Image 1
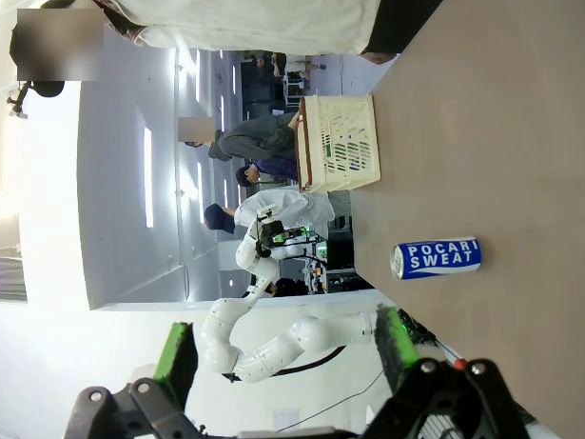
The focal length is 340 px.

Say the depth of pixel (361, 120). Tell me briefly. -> Estimated at 0.92 m.
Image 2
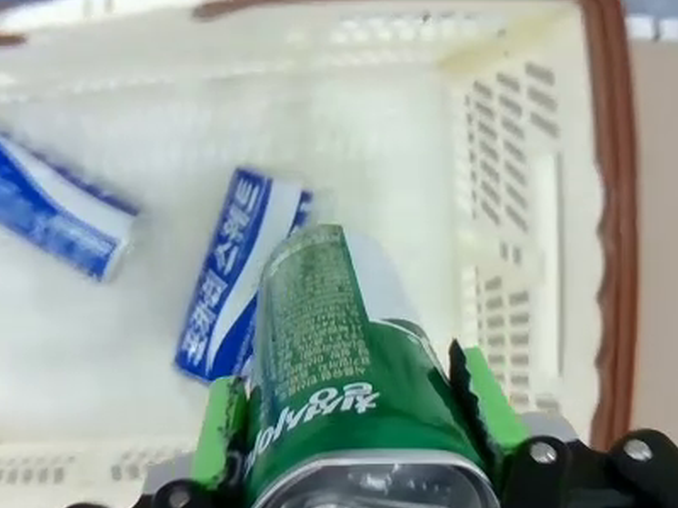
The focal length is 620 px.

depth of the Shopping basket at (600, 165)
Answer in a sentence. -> The Shopping basket at (600, 165) sits about 0.22 m away.
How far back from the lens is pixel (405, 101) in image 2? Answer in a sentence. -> I'd estimate 0.40 m.
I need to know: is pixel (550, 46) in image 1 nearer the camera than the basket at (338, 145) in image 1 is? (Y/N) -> Y
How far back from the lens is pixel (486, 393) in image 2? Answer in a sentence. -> The depth is 0.13 m.
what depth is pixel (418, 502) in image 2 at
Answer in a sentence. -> Its depth is about 0.10 m.
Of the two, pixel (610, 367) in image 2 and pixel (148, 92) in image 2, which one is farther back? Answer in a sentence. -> I'd go with pixel (148, 92) in image 2.
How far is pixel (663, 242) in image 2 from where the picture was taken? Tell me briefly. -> Close to 0.44 m.
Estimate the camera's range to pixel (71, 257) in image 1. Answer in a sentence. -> I'd estimate 2.09 m.
